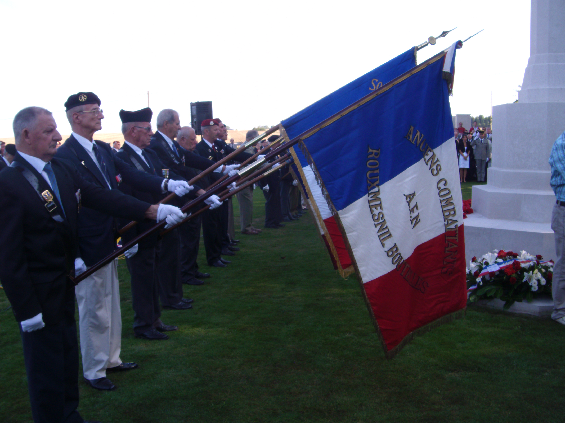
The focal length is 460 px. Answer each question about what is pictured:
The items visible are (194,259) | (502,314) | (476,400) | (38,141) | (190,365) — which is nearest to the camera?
(38,141)

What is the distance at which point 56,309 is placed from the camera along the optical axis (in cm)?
266

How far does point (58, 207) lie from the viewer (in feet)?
8.90

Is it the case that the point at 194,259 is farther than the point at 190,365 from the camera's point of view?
Yes

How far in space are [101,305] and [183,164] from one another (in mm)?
2783

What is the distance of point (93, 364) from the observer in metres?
3.58

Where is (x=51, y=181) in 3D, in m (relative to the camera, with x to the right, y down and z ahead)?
(-1.37, -0.18, 2.72)

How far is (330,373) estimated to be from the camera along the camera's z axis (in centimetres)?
370

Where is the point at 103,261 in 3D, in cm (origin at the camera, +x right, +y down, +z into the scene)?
(-120, 33, 307)

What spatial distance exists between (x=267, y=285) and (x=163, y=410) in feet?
10.6

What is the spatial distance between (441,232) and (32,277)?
2674 mm

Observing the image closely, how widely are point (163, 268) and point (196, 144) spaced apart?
2315 mm

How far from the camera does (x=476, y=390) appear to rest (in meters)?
3.35

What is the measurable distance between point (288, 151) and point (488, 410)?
2395 millimetres

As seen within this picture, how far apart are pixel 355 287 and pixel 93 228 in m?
3.59

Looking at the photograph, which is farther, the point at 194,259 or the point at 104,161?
the point at 194,259

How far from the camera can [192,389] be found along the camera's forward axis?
3516mm

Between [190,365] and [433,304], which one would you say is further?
[190,365]

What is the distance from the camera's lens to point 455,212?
132 inches

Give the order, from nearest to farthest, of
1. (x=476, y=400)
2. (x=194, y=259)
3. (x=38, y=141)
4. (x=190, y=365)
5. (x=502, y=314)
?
1. (x=38, y=141)
2. (x=476, y=400)
3. (x=190, y=365)
4. (x=502, y=314)
5. (x=194, y=259)

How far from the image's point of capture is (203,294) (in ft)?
19.9

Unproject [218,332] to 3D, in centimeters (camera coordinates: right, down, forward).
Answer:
(-66, 124, 468)

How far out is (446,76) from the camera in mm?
3266
